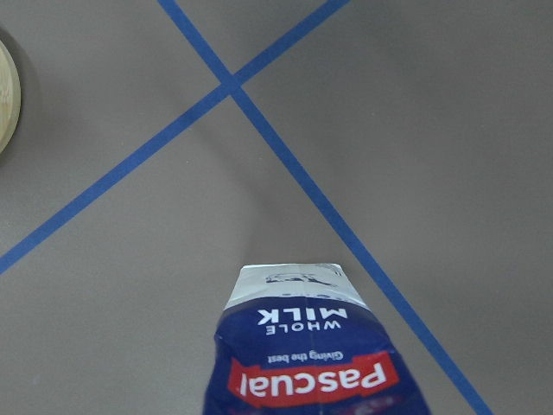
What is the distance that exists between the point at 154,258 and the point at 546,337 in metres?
0.305

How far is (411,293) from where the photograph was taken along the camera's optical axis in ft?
0.998

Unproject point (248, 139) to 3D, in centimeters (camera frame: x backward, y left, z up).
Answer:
(-30.0, 2.1, 5.2)

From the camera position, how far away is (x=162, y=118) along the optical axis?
0.299 metres

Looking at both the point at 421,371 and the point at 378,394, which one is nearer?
the point at 378,394

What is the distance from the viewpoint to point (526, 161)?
0.300m

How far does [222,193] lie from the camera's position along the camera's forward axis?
301 mm

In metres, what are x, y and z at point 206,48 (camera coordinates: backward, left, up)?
(-0.297, 0.052, 0.119)

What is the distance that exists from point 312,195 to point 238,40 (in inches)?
5.02

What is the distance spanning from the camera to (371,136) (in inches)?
11.81

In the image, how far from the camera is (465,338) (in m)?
0.305

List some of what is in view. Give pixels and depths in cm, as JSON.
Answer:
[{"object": "milk", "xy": [312, 364], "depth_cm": 14.4}]

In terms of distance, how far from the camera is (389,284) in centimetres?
30.3

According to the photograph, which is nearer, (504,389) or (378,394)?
(378,394)

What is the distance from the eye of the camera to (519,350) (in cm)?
30.6

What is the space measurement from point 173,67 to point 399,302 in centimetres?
24.4

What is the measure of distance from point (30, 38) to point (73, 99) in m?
0.056

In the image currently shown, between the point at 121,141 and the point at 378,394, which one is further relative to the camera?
the point at 121,141
